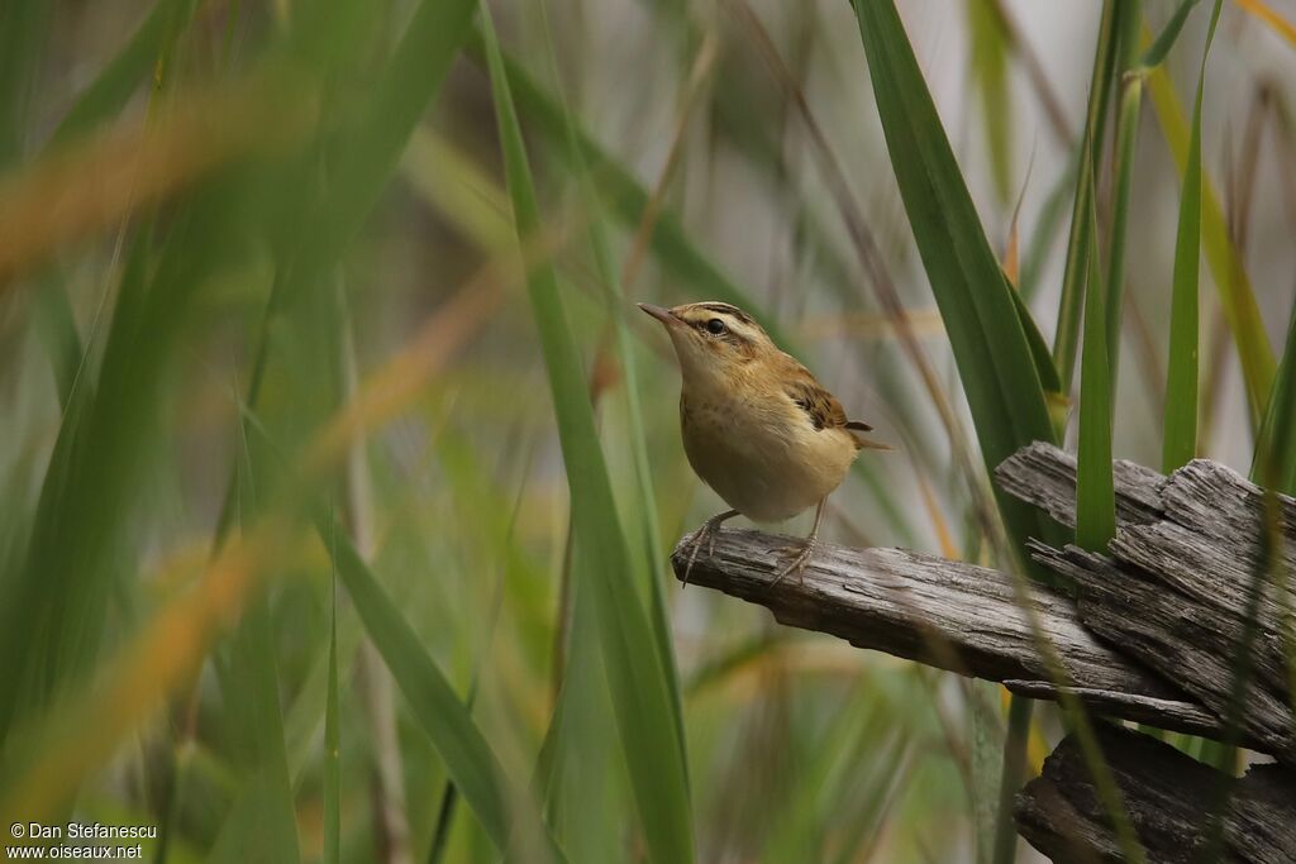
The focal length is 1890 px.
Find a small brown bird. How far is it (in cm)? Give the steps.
Pixel: (756, 424)
Endpoints: (694, 305), (813, 550)
Size in pixels = √((813 − 694)² + (550 − 305)²) = 272 px
Actual size ≈ 8.2 cm
Depth = focal length × actual size / size in pixels = 1890 × 8.2 / 272 = 57.0 cm
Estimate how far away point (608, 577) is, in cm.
41.5
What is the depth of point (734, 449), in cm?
55.8
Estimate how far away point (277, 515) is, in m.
0.32
